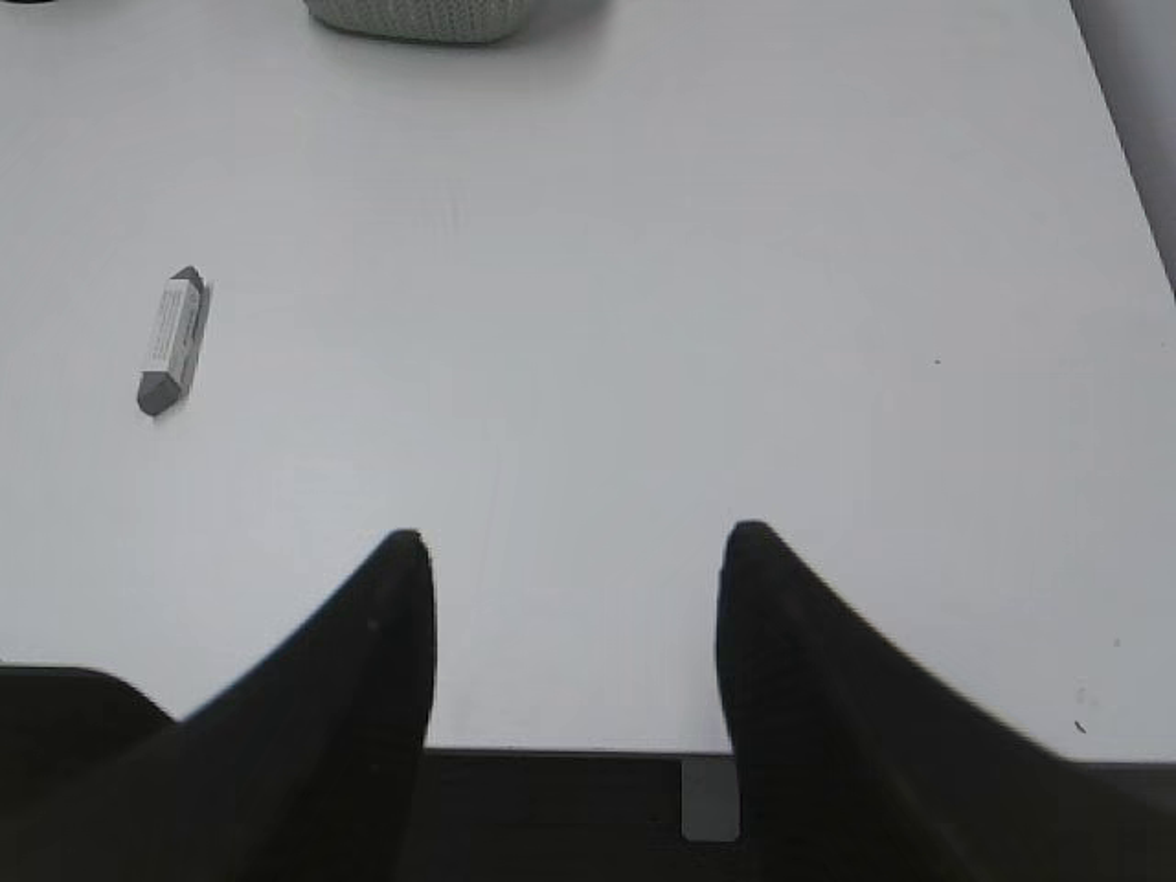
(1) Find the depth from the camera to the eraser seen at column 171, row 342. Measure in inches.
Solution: 14.1 in from the camera.
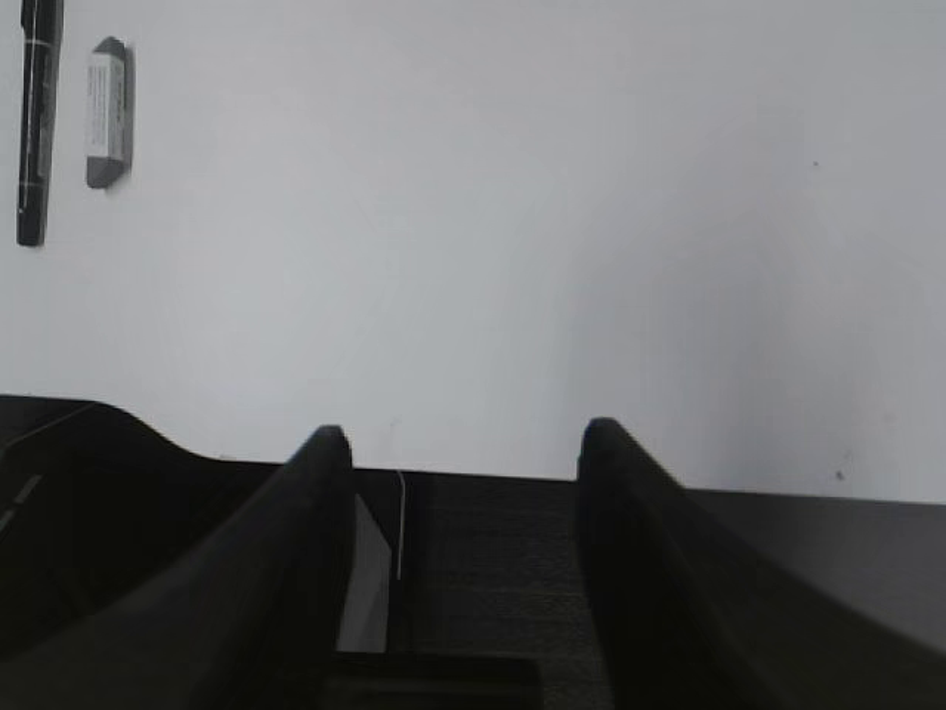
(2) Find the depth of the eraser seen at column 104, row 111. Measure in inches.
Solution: 12.3 in from the camera.
